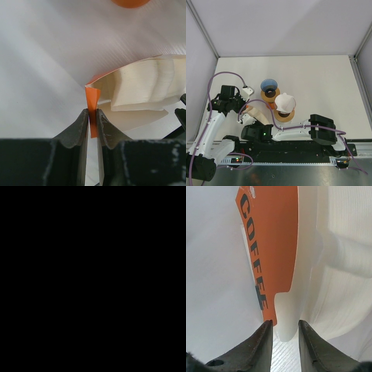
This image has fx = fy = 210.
(1) Does the TCP fall short of the orange card at pixel (271,233) after 2.5 cm along its heading?
Solution: yes
(2) Exercise: find the lateral displacement from the fingertips to the orange card at pixel (271,233). Report lengths in centimeters. Round it.
Solution: The TCP must translate sideways to align with the orange card at pixel (271,233), by 1 cm to the left.
